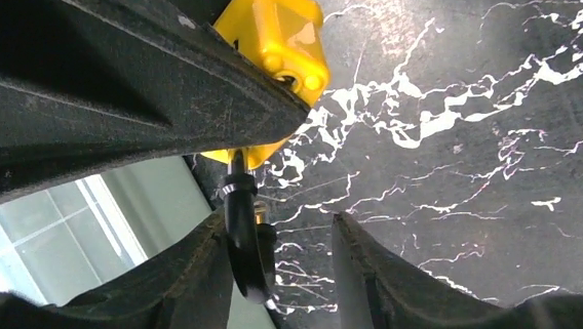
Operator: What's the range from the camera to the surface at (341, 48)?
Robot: It's roughly 319 millimeters from the lens.
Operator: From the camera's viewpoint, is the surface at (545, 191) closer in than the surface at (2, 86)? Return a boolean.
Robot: false
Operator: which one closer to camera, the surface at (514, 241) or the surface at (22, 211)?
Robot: The surface at (514, 241).
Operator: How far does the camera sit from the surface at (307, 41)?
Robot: Looks like 119 millimeters.
